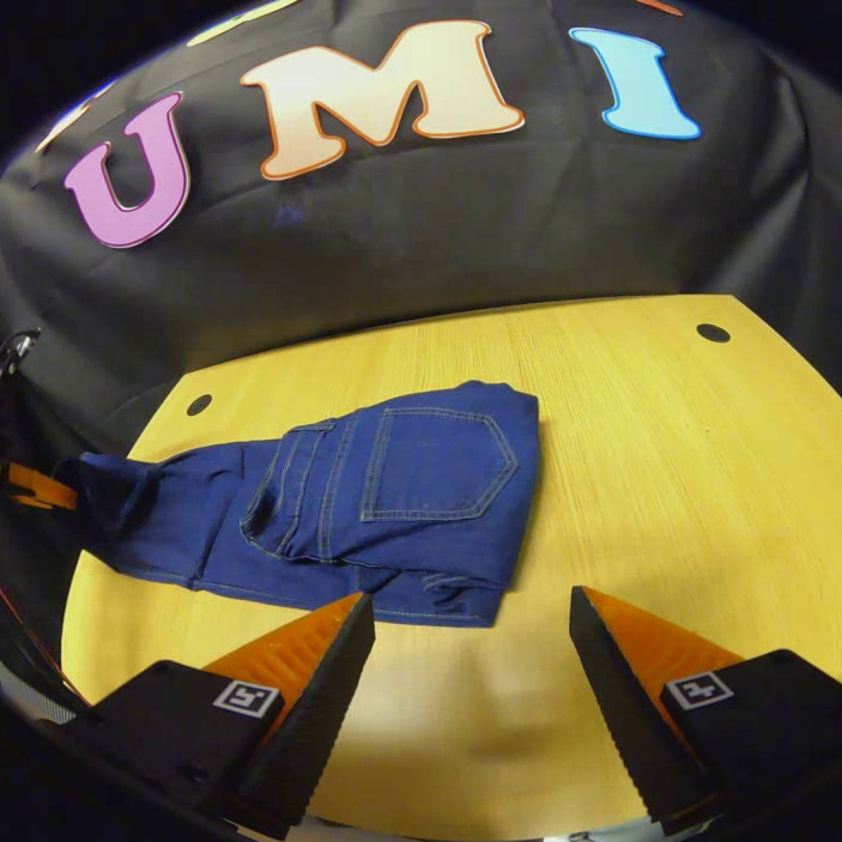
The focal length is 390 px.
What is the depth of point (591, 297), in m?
0.585
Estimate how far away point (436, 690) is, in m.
0.234
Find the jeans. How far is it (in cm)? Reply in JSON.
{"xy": [376, 504], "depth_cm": 30.7}
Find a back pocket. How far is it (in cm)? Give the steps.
Position in the image: (446, 462)
Opposite edges: (369, 464), (516, 464)
Size in pixels = 516 - 369 = 147 px
Real size ≈ 12.5 cm
Distance from the camera = focal length · real size / size in pixels = 390 · 12.5 / 147 = 33.2 cm
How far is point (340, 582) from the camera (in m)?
0.302
